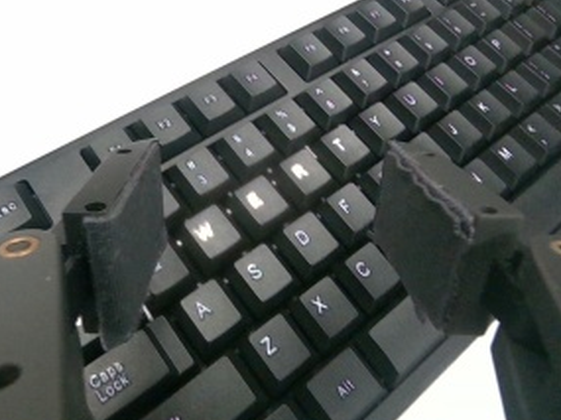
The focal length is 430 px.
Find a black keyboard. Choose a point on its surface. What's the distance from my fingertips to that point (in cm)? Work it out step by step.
Where the fingertips would meet: at (261, 194), depth ≈ 10.8 cm
Black keyboard: at (489, 70), depth ≈ 17.2 cm
Ahead = object depth − fingertip depth = 17.2 − 10.8 = 6.4 cm
Right of the fingertips ≈ 9.5 cm
Down from the fingertips ≈ -5.3 cm
Total distance = √(ahead² + right² + down²) = √(6.4² + 9.5² + (-5.3)²) = 12.6 cm
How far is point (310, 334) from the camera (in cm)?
12.3
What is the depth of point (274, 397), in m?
0.115
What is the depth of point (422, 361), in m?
0.125
